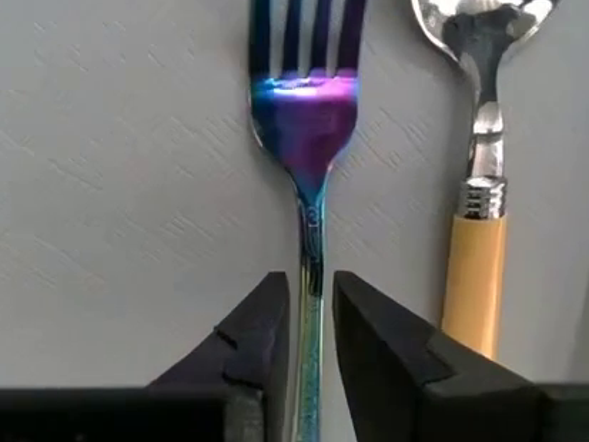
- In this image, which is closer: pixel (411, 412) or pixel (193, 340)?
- pixel (411, 412)
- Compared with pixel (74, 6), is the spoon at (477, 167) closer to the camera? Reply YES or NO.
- NO
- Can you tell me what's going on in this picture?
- A black gripper is positioned over a shiny rainbow-coloured fork, with a silver spoon with a tan handle lying nearby on a grey surface.
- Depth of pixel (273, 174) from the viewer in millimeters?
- 102 mm
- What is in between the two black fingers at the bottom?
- The handle of the fork is between them.
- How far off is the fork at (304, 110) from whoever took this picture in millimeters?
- 96 mm
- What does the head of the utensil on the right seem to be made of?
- It seems to be made of shiny metal.
